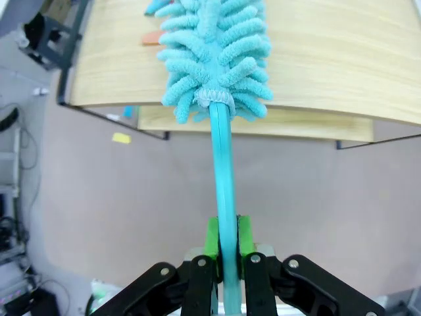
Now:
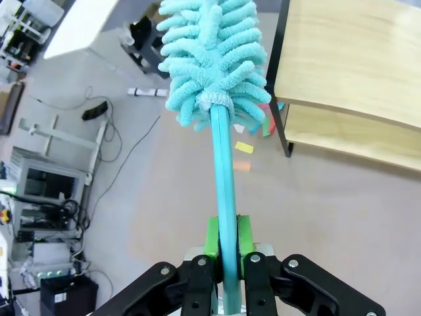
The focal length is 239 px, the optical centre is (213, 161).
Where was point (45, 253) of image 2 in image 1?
[0, 278]
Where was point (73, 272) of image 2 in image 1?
[30, 289]
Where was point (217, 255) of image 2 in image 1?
on the gripper
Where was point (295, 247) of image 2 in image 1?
[192, 230]
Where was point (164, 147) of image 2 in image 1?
[53, 153]
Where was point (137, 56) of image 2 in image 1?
[37, 55]
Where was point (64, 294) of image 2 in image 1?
[29, 312]
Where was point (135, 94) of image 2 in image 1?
[41, 94]
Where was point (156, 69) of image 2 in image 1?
[56, 63]
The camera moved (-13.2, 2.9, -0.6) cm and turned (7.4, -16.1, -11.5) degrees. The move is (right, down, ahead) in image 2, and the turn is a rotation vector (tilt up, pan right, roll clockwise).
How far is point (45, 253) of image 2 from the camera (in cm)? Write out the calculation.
In image 1: (0, 278)
Lens distortion: too large to triangulate
Depth: about 157.6 cm
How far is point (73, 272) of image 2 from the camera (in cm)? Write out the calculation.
In image 1: (30, 289)
Lens distortion: too large to triangulate
Depth: about 176.7 cm
